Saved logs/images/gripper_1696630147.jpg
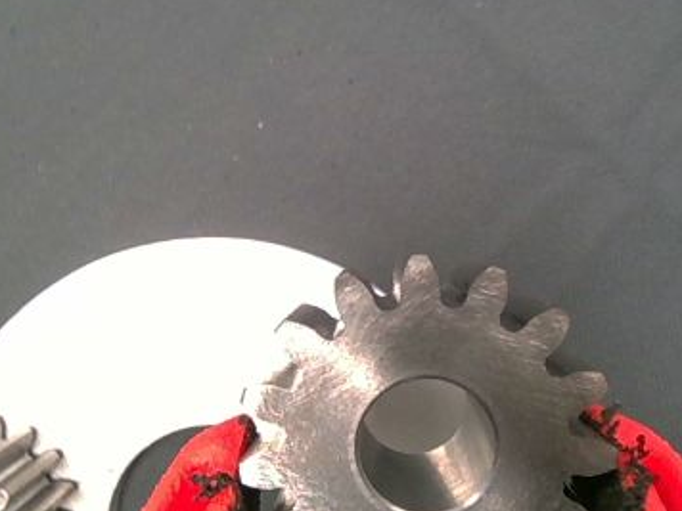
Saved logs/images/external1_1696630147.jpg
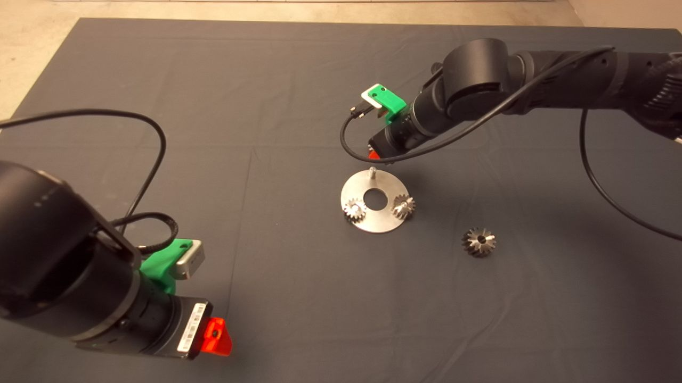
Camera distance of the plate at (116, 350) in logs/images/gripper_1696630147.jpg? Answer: 173 millimeters
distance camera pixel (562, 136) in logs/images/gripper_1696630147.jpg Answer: 175 millimeters
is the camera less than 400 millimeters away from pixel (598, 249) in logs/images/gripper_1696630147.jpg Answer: yep
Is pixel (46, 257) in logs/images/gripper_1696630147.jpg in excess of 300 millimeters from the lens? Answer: nope
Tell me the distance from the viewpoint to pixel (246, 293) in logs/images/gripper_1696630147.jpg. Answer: 172 millimeters
